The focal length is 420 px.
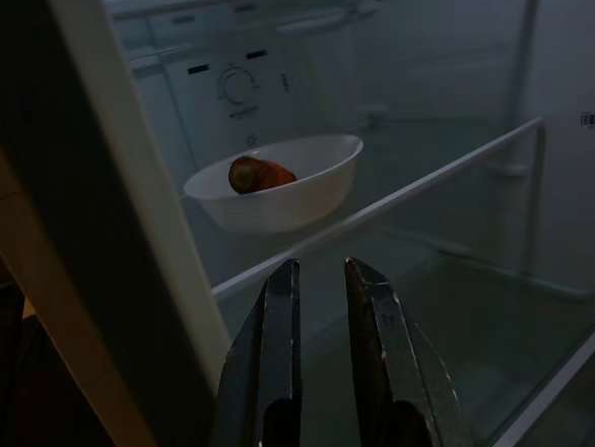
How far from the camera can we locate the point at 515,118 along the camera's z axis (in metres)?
0.51

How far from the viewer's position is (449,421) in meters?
0.06

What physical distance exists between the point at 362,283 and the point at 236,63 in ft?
1.75

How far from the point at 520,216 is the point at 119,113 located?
55.4 cm

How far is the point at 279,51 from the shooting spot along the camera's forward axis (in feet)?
1.94

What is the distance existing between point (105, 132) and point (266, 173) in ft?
0.63

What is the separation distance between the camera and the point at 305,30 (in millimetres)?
611

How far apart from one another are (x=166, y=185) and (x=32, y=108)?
0.05m

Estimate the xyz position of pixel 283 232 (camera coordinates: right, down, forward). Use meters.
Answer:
(-0.011, 0.006, 0.332)

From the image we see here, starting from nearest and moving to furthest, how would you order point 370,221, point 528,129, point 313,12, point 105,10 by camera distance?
point 105,10 < point 370,221 < point 528,129 < point 313,12

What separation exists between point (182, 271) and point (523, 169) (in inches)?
19.86

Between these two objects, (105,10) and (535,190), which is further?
(535,190)

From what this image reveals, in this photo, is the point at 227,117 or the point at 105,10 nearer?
the point at 105,10

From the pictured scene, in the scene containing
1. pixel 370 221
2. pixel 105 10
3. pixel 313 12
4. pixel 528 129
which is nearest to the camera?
pixel 105 10

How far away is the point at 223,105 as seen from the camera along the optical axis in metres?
0.56

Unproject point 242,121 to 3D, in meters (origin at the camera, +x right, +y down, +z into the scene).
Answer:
(-0.078, -0.144, 0.577)

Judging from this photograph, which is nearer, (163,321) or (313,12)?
(163,321)

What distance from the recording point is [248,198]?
0.31 metres

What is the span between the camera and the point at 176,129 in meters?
0.53

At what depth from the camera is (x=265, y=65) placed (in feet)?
1.91

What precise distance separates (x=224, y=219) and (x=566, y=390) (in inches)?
15.10

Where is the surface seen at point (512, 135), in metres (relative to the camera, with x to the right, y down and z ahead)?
(0.242, -0.099, 0.460)

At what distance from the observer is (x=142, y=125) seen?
14.1 cm
